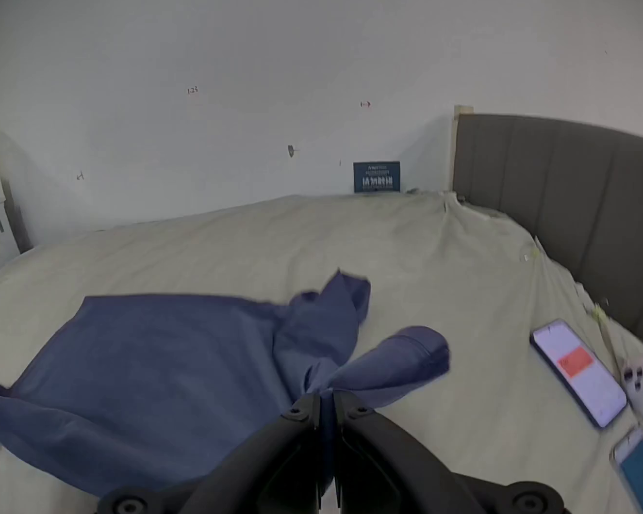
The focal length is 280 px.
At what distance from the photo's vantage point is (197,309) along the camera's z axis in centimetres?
38.7

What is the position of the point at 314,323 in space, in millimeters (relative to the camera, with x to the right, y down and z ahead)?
(-9, 78, 318)

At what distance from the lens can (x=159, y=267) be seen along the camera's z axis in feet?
1.833

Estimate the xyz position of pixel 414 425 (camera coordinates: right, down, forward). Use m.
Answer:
(0.089, 0.161, 0.222)

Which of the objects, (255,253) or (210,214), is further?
(210,214)

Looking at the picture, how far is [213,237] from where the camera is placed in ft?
2.260

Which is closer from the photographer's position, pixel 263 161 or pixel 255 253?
pixel 255 253

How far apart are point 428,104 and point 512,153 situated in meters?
0.467

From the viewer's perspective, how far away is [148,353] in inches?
12.46

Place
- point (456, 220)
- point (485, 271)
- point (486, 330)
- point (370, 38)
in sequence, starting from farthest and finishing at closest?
point (370, 38), point (456, 220), point (485, 271), point (486, 330)

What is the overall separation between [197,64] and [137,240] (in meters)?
0.656

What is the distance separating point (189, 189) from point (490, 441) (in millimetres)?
1138

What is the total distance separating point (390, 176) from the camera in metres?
1.003

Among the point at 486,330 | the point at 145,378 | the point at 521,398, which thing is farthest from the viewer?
the point at 486,330

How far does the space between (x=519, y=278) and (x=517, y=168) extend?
0.309m

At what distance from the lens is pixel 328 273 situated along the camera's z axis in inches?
18.90

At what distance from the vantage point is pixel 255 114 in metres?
0.885

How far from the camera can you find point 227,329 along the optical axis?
1.121 feet

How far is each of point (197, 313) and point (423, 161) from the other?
946mm

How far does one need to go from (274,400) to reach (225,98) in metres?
0.978

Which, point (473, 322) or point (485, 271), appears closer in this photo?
point (473, 322)

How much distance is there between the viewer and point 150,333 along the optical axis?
353 mm

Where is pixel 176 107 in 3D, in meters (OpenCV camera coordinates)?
(-0.537, -0.562, 0.844)
